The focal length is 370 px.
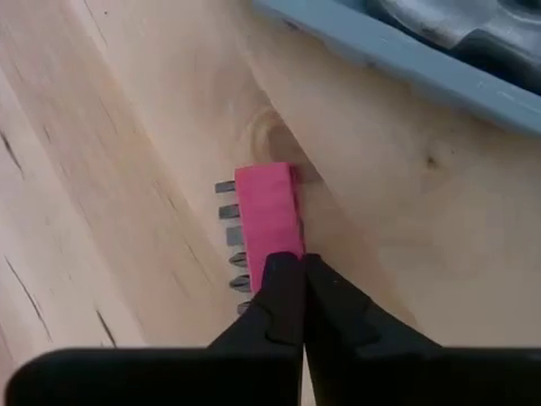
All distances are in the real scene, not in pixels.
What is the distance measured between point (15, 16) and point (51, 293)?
91 mm

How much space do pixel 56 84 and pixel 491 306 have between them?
0.138 meters

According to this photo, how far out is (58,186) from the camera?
0.382ft

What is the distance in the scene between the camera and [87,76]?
11.2cm

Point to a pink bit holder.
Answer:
(269,212)

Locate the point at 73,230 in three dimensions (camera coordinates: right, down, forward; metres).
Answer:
(-0.062, 0.009, 0.116)

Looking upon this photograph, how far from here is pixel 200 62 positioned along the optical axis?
102 millimetres

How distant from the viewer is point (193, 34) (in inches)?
4.03

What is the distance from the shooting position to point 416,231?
3.49 inches

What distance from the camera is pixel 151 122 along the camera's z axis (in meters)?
0.107

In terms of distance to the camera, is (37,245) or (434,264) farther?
(37,245)

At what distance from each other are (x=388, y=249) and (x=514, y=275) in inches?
1.13

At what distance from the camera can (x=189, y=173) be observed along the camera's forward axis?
104 mm

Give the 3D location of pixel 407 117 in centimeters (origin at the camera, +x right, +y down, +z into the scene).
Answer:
(3.3, -2.1, 8.8)

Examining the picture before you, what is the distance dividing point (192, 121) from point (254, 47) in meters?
0.026

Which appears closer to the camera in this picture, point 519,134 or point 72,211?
point 519,134

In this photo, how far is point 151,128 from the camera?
10.7 centimetres
